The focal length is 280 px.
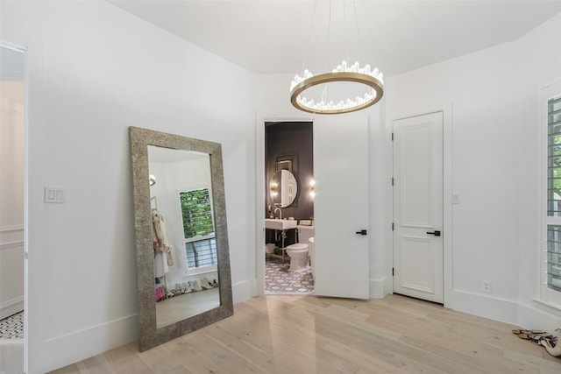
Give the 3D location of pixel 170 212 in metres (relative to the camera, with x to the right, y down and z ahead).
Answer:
(-1.12, 0.26, 2.85)

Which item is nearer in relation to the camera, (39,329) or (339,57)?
(39,329)

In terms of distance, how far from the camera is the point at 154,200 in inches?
108

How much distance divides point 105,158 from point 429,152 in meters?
3.65

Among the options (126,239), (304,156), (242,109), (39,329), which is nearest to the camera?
(39,329)

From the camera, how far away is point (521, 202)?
116 inches

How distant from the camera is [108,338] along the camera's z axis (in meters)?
2.45

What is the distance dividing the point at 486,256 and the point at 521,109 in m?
1.64

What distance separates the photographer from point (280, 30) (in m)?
2.85

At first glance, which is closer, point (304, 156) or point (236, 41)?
point (236, 41)

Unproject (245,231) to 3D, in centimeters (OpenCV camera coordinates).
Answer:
(-46, 60, 372)

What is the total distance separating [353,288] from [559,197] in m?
2.31

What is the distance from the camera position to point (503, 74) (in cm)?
309

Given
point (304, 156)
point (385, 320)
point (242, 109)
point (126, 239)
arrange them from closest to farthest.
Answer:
point (126, 239), point (385, 320), point (242, 109), point (304, 156)

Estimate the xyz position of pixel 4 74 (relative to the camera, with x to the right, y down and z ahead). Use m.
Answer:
(-3.12, -1.27, 3.16)

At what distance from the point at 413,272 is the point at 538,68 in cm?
265

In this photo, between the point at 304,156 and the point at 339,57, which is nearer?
the point at 339,57

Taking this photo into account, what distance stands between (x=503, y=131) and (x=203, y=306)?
3795 millimetres

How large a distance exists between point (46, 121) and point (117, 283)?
1.46 metres

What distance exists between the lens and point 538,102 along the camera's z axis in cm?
283

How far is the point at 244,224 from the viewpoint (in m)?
3.71

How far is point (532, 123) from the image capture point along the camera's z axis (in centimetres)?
288

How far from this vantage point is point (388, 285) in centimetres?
389
